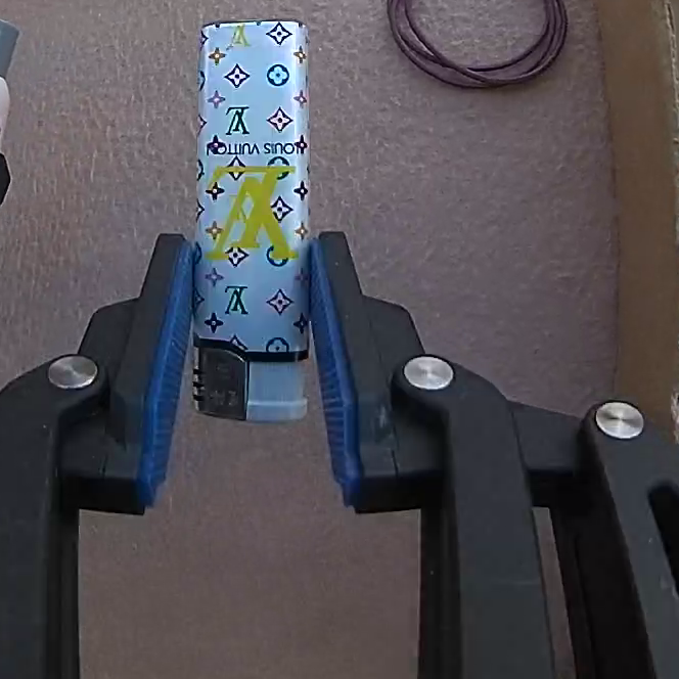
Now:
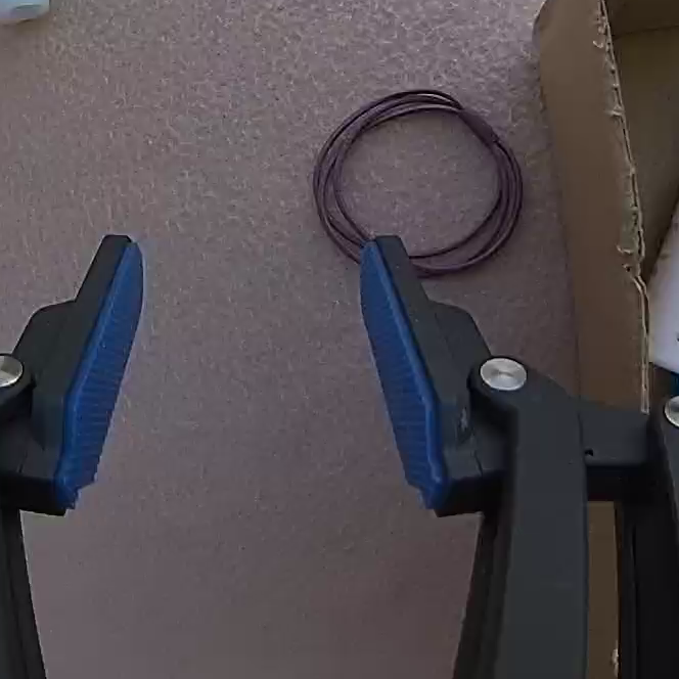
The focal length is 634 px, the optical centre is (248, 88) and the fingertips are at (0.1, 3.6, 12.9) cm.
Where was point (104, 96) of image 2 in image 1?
out of view
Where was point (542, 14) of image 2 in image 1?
out of view
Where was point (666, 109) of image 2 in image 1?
out of view
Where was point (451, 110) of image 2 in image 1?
out of view
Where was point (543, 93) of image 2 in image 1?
out of view
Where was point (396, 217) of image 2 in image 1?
[456, 36]
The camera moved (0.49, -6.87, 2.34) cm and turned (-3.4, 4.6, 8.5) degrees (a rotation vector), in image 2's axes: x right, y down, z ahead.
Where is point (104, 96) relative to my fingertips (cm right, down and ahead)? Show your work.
In image 1: out of view, so can't triangulate
Depth by eye ≈ 19.4 cm
Right of the camera = (x - centre x) × depth / focal length = (104 - 248) × 19.4 / 634 = -4.4 cm
Down from the camera = (y - centre y) × depth / focal length = (96 - 88) × 19.4 / 634 = 0.2 cm
Offset = (right, down, depth) - fingertips = (-4.4, 0.2, 19.4) - (0.1, 3.6, 12.9) = (-4.5, -3.4, 6.5) cm
Between the fingers? no
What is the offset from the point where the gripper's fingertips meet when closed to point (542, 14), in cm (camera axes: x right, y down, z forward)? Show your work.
In image 1: out of view, so can't triangulate
Depth by eye ≈ 14.4 cm
Right of the camera ≈ 7.3 cm
Down from the camera ≈ -1.8 cm
Offset = (right, down, depth) - fingertips = (7.3, -1.8, 14.4) - (0.1, 3.6, 12.9) = (7.2, -5.4, 1.5) cm
Between the fingers? no
